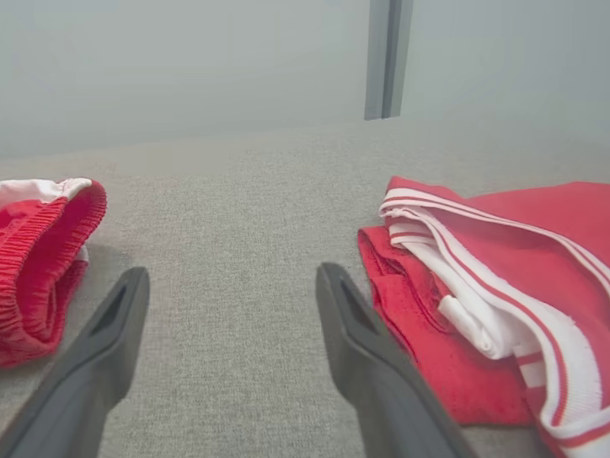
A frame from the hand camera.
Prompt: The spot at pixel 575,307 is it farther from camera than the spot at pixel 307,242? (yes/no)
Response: no

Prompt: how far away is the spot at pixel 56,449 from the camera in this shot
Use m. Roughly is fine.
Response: 0.06m

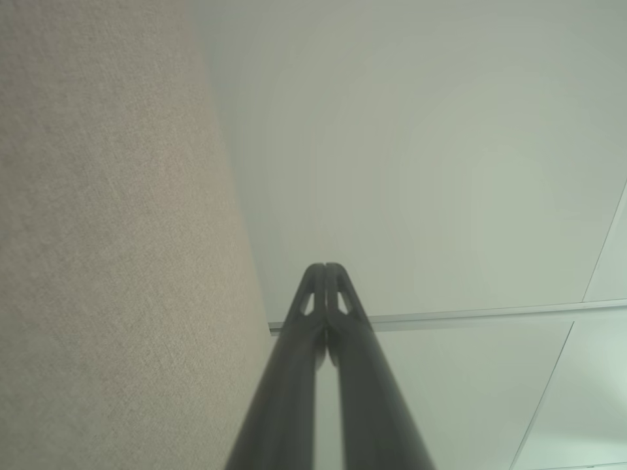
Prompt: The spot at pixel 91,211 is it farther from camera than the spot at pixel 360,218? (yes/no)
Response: no

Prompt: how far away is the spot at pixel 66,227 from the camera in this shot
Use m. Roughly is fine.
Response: 0.16m

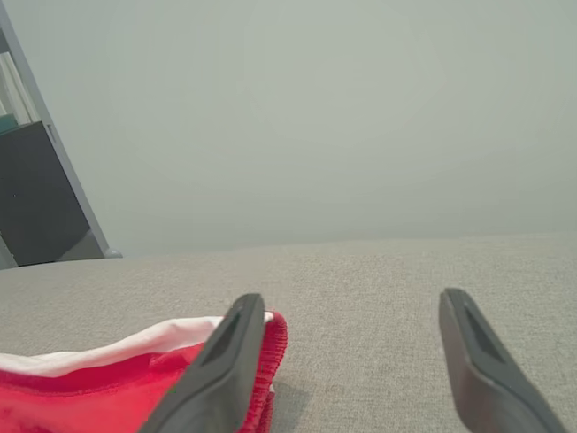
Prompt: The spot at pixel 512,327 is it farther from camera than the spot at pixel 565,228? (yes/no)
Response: no

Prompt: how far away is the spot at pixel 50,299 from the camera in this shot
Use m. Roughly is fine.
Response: 0.50m

